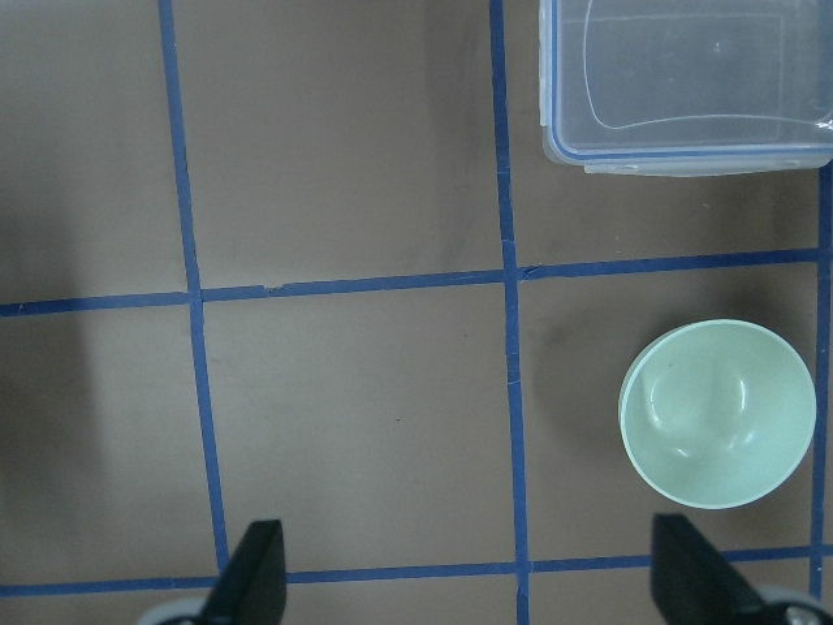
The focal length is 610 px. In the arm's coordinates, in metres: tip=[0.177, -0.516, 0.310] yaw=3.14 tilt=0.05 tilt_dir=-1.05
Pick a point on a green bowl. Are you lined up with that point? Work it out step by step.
Green bowl: at (719, 396)
Where the gripper would land: (447, 360)
Gap right in the picture ≈ 0.209 m
Gap up in the picture ≈ -0.032 m
Picture right, in the arm's axes = (cos(yaw), sin(yaw)) = (cos(3.14), sin(3.14)) = (-1.000, 0.002)
Picture up, in the arm's axes = (-sin(yaw), cos(yaw)) = (-0.002, -1.000)
Move = gap right × picture right + gap up × picture up = 0.209 × (-1.000, 0.002) + (-0.032) × (-0.002, -1.000) = (-0.209, 0.032) m
Goal = tip + move = (0.177, -0.516) + (-0.209, 0.032) = (-0.032, -0.484) m
Distance to move = √((-0.209)² + 0.032²) = 0.211 m
Lined up (within 0.02 m)? 0.211 ≥ 0.02, so no
